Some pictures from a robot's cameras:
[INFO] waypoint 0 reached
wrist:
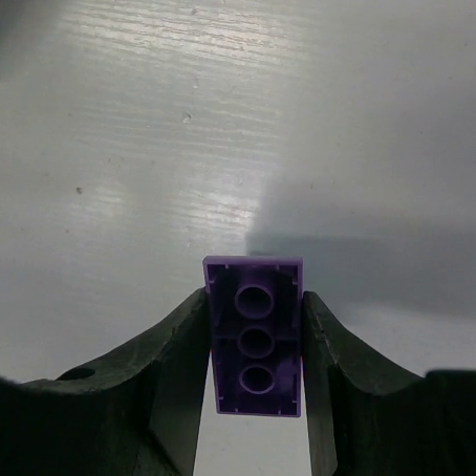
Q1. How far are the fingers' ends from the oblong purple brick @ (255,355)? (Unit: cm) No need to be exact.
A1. 2 cm.

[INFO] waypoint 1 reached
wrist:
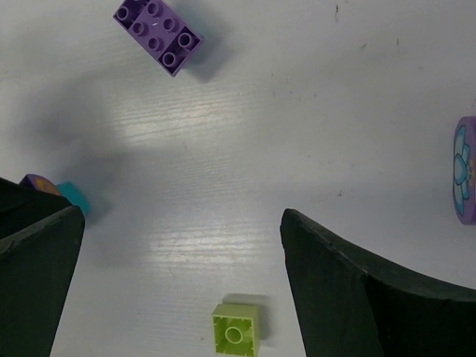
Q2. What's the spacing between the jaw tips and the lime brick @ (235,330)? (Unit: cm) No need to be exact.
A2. 17 cm.

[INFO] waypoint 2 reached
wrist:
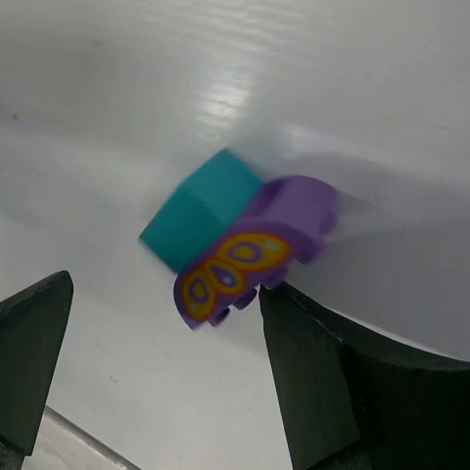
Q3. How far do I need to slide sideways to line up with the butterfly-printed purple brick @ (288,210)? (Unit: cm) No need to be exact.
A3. Right 4 cm.

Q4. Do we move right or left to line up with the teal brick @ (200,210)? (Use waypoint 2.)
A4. Right.

